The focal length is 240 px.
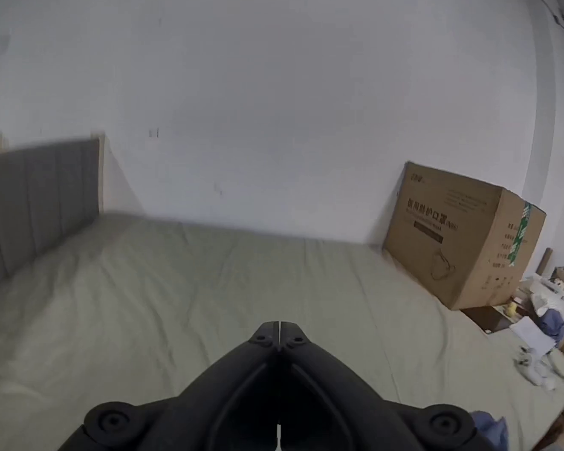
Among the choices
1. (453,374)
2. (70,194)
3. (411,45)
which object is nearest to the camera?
(453,374)

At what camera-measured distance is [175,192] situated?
1.043 metres

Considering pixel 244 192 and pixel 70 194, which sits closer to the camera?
pixel 70 194

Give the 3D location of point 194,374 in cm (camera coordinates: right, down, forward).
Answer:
(-16.1, 27.7, 37.5)

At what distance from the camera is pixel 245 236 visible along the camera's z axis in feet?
3.431

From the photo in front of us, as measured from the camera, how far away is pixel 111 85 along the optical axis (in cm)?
81.0

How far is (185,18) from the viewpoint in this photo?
2.500 ft

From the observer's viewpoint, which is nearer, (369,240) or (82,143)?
(82,143)

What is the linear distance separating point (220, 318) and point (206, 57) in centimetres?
101.4

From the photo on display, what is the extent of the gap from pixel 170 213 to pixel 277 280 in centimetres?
64.4

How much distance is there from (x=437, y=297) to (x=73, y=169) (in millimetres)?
1525

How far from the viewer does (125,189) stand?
39.08 inches

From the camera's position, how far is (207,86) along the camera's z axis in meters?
0.903

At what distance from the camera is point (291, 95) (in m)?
0.970

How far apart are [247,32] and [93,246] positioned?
106.4cm

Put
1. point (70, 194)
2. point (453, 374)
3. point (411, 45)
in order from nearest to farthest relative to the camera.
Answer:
point (453, 374)
point (70, 194)
point (411, 45)

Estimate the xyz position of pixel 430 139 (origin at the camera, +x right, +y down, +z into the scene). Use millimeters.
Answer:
(824, -473, 1128)

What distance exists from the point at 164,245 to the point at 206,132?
51.3 centimetres

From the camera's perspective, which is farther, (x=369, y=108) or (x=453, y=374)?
(x=369, y=108)

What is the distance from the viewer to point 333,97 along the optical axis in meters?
0.995

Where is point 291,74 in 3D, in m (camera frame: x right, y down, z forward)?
(0.044, -0.665, 0.936)

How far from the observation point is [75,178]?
0.706 meters

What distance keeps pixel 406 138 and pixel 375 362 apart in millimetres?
1091
